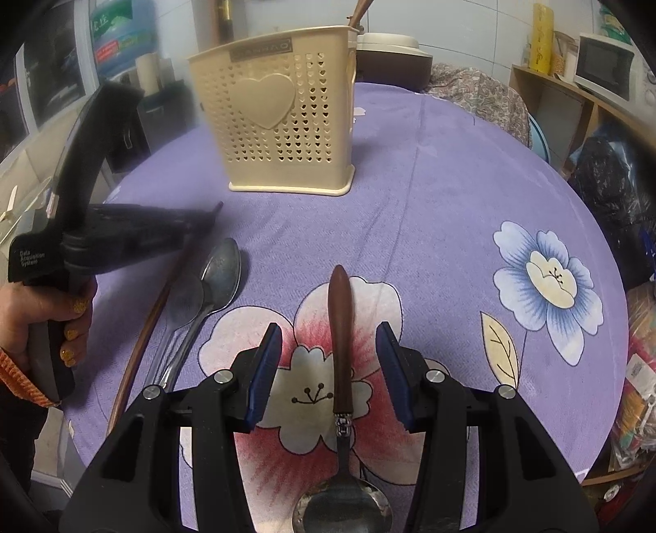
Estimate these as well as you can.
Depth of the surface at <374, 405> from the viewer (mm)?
Around 119 mm
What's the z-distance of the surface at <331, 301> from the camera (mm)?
Around 159 mm
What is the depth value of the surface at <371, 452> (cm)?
Around 10.2 cm
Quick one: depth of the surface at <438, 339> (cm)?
Around 14.0 cm
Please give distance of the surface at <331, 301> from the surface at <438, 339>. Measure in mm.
Around 73 mm
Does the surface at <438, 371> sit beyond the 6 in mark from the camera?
No
